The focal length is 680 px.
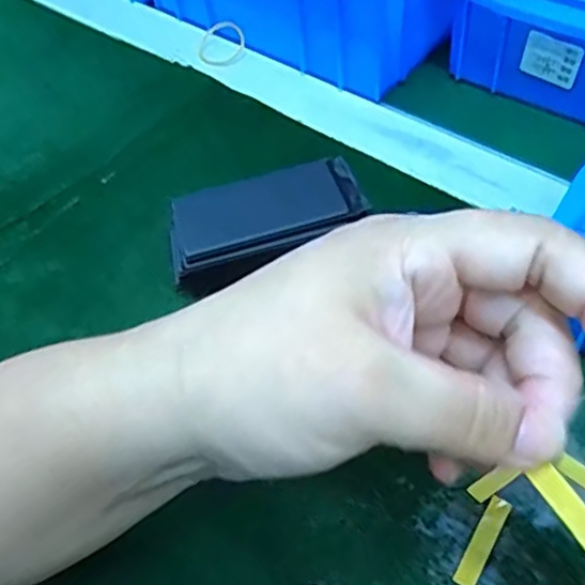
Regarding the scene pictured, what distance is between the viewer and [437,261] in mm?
163

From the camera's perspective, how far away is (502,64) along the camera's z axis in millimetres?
376

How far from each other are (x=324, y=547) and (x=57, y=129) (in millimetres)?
288

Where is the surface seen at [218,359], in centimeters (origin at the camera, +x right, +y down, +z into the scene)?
(-1.7, 1.6, 15.7)

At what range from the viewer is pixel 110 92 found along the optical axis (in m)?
0.418

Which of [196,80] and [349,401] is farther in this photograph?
[196,80]

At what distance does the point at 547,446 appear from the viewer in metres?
0.161

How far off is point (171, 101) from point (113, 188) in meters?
0.077

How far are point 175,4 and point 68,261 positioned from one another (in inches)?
8.77

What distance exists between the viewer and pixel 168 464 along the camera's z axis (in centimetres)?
17.6

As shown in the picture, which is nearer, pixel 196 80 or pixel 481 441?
pixel 481 441

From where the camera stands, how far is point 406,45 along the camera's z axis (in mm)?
382

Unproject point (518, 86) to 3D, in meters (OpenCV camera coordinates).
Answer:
(0.126, -0.115, 0.380)

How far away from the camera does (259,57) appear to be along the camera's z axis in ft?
1.413

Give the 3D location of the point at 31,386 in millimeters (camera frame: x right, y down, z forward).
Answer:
(-69, 25, 178)

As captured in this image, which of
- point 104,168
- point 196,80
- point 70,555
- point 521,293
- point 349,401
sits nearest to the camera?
point 349,401

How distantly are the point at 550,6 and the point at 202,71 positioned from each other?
0.674 ft

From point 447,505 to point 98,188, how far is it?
24.3cm

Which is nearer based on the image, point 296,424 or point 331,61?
point 296,424

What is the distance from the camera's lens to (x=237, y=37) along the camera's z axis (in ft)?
1.425

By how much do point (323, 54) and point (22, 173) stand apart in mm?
185

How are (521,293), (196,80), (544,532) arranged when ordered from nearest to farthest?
(521,293) → (544,532) → (196,80)

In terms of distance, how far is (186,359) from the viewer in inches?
6.29
